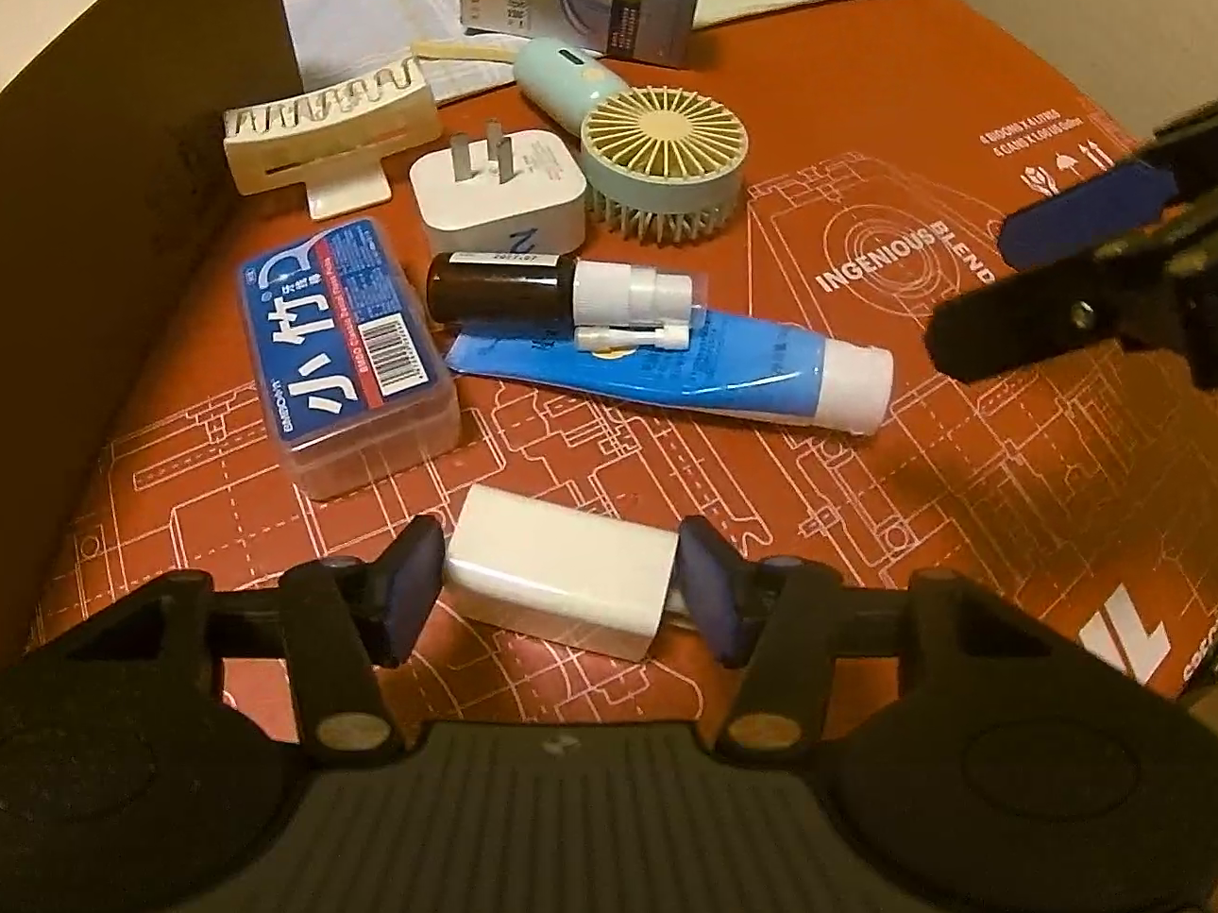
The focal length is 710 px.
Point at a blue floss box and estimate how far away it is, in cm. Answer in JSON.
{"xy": [343, 344], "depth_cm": 19.7}
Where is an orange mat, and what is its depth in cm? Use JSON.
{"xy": [907, 496], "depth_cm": 20.1}
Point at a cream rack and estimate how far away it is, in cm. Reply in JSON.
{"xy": [328, 133], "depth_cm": 24.8}
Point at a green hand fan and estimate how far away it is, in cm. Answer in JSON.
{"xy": [653, 145], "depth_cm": 24.3}
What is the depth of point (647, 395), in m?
0.211
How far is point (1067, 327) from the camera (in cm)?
10.5
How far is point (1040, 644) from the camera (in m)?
0.066
